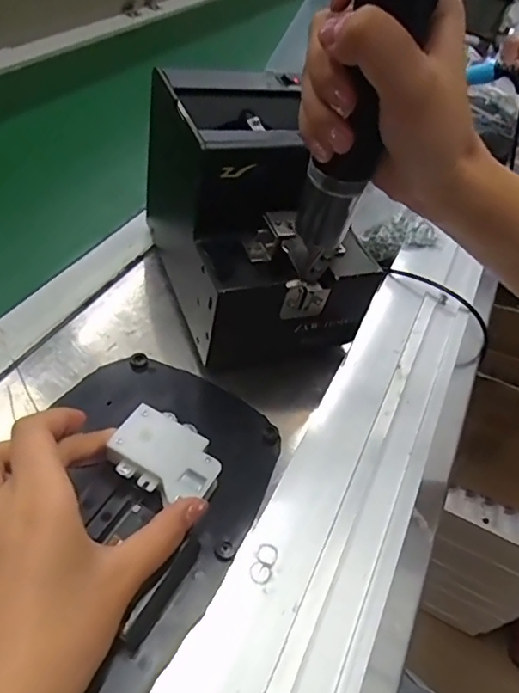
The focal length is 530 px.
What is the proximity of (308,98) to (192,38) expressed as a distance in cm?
77.5

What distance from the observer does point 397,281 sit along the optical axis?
46.5 centimetres

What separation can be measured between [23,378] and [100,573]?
0.574ft

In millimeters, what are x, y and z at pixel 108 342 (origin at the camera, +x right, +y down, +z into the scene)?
(-112, -3, 394)

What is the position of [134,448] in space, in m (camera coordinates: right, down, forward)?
(-0.071, 0.058, 0.302)

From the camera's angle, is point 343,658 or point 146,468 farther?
point 146,468

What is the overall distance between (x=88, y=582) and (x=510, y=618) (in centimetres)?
96.1

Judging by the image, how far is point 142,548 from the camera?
24.5cm

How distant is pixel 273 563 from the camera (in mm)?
277

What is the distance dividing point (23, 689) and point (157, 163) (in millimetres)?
377

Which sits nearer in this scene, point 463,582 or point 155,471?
point 155,471

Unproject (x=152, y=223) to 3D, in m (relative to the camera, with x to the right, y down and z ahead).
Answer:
(-0.096, -0.111, 0.478)

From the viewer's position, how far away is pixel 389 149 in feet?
0.848

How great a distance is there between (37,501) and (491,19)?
1.396m

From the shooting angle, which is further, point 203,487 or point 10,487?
point 203,487

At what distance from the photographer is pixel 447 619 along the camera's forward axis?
102.7 cm

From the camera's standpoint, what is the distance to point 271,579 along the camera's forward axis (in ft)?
0.893

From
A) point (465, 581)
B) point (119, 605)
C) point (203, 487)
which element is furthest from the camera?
point (465, 581)

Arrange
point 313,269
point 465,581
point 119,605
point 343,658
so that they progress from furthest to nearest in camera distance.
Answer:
point 465,581, point 313,269, point 343,658, point 119,605

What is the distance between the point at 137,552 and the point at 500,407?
25.22 inches

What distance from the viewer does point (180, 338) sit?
40.4cm

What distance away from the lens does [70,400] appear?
1.140ft

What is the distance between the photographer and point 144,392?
362mm
